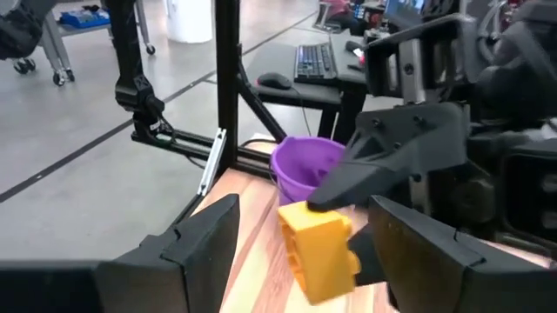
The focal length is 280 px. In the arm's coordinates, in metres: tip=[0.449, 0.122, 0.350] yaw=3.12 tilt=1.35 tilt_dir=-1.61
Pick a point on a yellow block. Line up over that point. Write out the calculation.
Yellow block: pixel (324, 263)
Going straight down, the gripper lands at: (303, 218)
Offset right in the image: about 0.008 m
Offset up in the image: about -0.012 m
Image right, in the arm's axes = (cos(yaw), sin(yaw)) = (cos(3.12), sin(3.12)) = (-1.000, 0.022)
Image up, in the arm's axes = (-sin(yaw), cos(yaw)) = (-0.022, -1.000)
Move = offset right * image right + offset up * image up = 0.008 * (-1.000, 0.022) + (-0.012) * (-0.022, -1.000) = (-0.008, 0.012) m
New position = tip + move = (0.449, 0.122) + (-0.008, 0.012) = (0.441, 0.134) m
Length of the move = sqrt((-0.008)^2 + 0.012^2) = 0.014 m
Lined up before the move (within 0.02 m)? 0.014 < 0.02, so yes
